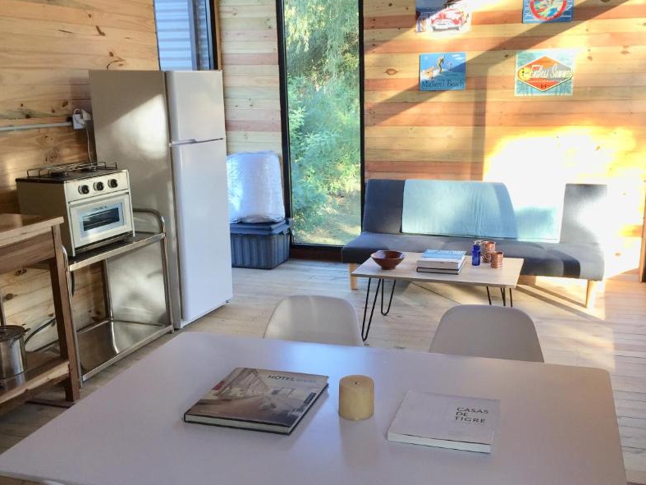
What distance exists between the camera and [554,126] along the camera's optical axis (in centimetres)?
513

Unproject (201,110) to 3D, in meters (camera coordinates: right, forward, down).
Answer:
(-0.74, 4.32, -0.80)

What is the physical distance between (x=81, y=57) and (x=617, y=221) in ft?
12.6

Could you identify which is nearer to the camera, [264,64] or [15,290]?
[15,290]

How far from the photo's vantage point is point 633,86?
4906mm

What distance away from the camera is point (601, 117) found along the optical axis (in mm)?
5017

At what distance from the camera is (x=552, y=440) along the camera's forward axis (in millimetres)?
1546

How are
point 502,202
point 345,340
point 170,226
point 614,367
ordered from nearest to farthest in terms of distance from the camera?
point 345,340
point 614,367
point 170,226
point 502,202

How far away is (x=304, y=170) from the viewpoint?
6.01m

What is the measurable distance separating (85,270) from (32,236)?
125 centimetres

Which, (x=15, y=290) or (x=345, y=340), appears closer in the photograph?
(x=345, y=340)

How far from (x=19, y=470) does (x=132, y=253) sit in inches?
113

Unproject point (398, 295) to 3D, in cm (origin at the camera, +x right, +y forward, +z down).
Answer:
(55, 502, 38)

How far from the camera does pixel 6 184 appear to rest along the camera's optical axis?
3703 mm

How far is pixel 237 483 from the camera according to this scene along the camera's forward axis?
1.40m

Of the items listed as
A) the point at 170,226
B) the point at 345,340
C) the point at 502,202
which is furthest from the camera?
the point at 502,202

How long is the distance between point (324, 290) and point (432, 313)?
92 centimetres

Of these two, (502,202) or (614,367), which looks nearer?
(614,367)

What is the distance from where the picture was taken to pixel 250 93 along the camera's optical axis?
6001 mm

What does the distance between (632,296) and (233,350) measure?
3.56 m

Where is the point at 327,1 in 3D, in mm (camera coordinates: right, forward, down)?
(43, 5686, -1932)

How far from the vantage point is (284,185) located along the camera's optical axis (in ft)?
19.9

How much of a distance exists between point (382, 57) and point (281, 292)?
2.01 metres
